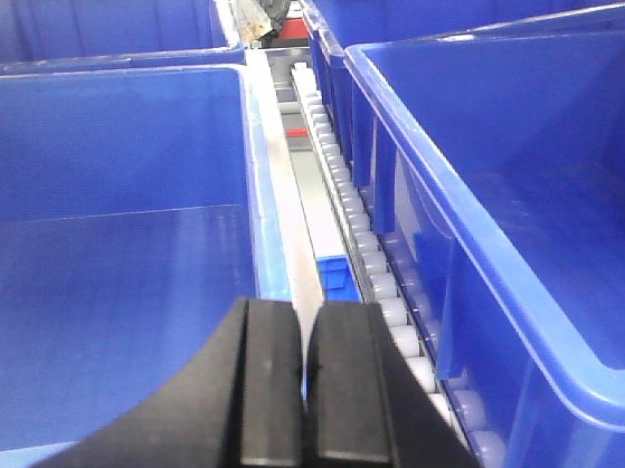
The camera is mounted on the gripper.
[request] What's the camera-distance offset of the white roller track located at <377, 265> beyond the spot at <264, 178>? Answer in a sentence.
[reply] The white roller track located at <377, 265> sits 20.0 cm further back.
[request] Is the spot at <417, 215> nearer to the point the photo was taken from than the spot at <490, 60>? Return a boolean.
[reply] True
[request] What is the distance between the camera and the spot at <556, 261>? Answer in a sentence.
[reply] Its depth is about 55.0 cm.
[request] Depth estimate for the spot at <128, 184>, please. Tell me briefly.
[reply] Close to 58.3 cm.
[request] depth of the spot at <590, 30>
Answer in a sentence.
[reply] Its depth is about 63.1 cm.
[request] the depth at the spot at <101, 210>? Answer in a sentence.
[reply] The spot at <101, 210> sits about 59.6 cm away.
